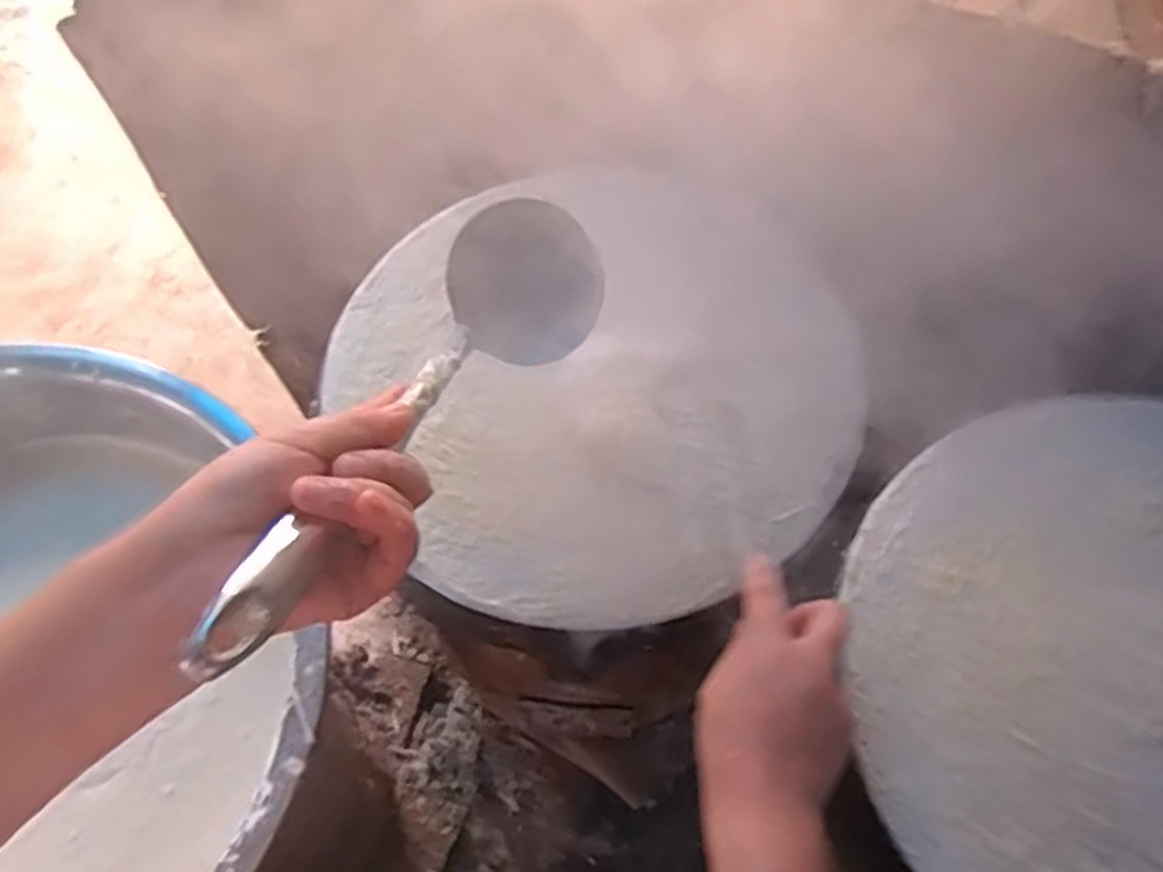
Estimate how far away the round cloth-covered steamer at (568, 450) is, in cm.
58.8
